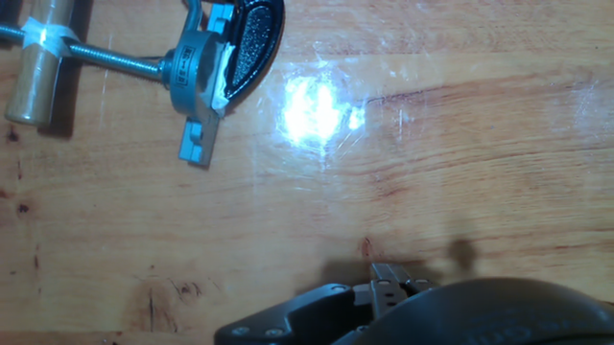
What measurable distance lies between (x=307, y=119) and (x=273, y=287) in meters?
0.170

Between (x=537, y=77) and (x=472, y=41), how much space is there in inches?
2.82

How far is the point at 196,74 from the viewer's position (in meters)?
0.343

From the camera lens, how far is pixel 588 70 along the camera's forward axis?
1.382 ft

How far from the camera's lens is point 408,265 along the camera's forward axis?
0.425 m

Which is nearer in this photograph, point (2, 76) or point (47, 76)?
point (47, 76)

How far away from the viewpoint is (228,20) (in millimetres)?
391

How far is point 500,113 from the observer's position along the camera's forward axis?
0.423 m

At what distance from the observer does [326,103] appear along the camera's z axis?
427 mm

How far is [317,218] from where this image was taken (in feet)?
1.403

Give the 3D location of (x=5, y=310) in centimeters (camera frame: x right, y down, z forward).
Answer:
(-31.0, 13.8, 43.6)

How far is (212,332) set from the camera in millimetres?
431

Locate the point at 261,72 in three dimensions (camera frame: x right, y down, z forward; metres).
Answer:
(-0.051, -0.101, 0.428)

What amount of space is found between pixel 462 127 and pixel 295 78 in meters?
0.170

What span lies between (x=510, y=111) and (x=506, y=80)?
0.030 m

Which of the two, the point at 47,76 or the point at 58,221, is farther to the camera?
the point at 58,221

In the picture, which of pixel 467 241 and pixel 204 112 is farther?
pixel 467 241

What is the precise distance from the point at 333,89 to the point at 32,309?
37.3 cm

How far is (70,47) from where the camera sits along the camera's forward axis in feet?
1.332

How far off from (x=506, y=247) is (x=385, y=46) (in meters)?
0.229

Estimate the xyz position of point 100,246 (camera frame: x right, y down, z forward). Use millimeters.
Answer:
(-212, 72, 433)
